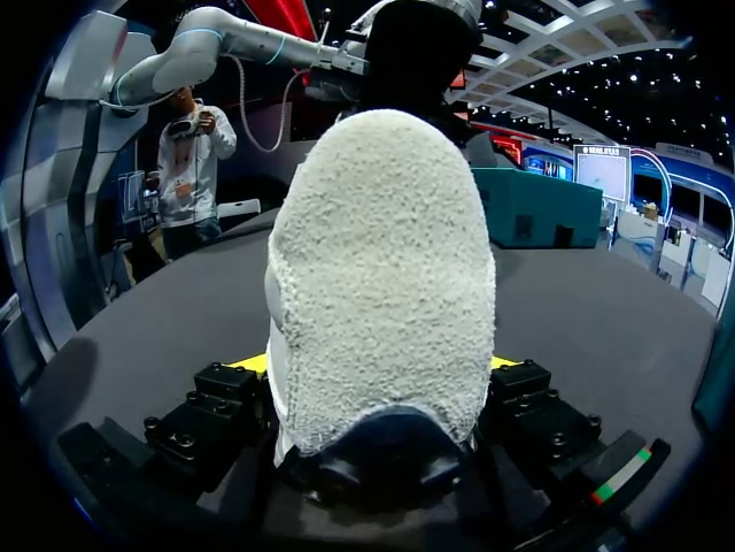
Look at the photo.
1. Estimate the camera's range to the spot at pixel [571, 330]. (in centimeters) Roughly is fine.
About 16 centimeters.
2. What's the as-the-crow-flies distance from the spot at pixel [185, 309] to the spot at pixel [314, 319]? (in centimeters) Roughly is fine.
About 24 centimeters.
3. I need to know if the spot at pixel [314, 319] is closer than 9 centimeters to the camera.
Yes.
